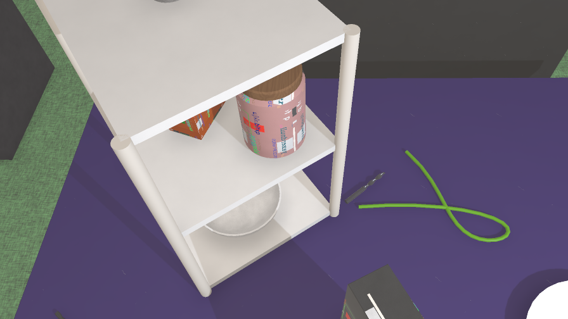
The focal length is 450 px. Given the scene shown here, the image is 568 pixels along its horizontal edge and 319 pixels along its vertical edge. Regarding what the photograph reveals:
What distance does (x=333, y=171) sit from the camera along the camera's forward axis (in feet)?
2.282

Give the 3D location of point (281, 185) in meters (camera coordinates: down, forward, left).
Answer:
(0.049, 0.839, 0.004)

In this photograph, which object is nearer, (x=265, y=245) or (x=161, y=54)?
(x=161, y=54)

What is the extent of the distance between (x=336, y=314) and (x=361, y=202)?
20.8 centimetres

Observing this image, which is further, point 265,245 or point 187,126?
point 265,245

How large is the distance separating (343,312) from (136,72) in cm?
40.4

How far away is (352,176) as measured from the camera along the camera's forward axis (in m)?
0.858

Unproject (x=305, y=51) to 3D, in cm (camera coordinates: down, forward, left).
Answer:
(-11.1, 46.2, -2.2)

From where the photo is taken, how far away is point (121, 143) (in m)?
0.404

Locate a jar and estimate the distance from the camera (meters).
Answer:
[274, 114], 0.549 meters

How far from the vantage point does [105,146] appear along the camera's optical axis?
36.49 inches

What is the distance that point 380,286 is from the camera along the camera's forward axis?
52.1 centimetres

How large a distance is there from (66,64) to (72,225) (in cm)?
155.3

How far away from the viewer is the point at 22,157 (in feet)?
5.966

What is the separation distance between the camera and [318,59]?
112.8cm

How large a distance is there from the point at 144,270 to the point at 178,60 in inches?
17.43

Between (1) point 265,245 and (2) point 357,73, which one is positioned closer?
(1) point 265,245

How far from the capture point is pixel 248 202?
32.17 inches
